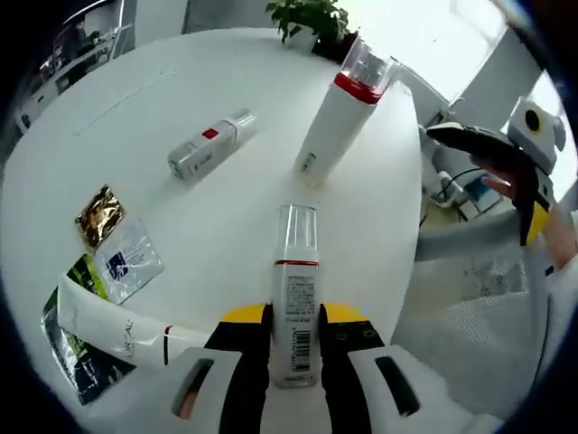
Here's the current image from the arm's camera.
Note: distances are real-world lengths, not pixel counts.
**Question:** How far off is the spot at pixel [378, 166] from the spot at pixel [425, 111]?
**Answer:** From the spot at pixel [425, 111] to the spot at pixel [378, 166] it is 81.3 inches.

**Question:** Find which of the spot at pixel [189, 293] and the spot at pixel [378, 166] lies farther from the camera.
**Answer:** Given the spot at pixel [189, 293] and the spot at pixel [378, 166], the farther one from the lens is the spot at pixel [378, 166].

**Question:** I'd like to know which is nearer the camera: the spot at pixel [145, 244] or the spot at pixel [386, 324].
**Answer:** Between the spot at pixel [145, 244] and the spot at pixel [386, 324], the one that comes first in depth is the spot at pixel [145, 244].

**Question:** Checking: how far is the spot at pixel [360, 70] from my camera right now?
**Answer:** The spot at pixel [360, 70] appears at a camera distance of 4.4 inches.

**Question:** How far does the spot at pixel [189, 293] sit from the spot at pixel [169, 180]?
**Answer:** The spot at pixel [169, 180] and the spot at pixel [189, 293] are 4.8 inches apart.

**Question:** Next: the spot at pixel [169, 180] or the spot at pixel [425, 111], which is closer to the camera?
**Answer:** Looking at the spot at pixel [169, 180] and the spot at pixel [425, 111], the camera sits closer to the spot at pixel [169, 180].

